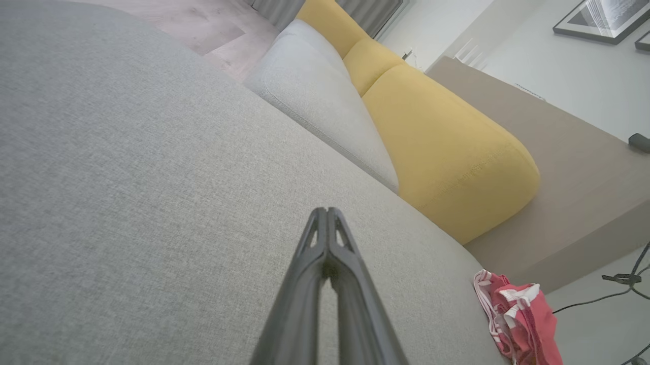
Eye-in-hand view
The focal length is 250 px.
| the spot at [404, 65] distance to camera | 1.478m |
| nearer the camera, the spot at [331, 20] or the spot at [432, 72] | the spot at [432, 72] |
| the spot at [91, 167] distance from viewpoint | 0.169m |
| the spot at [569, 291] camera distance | 0.831m |
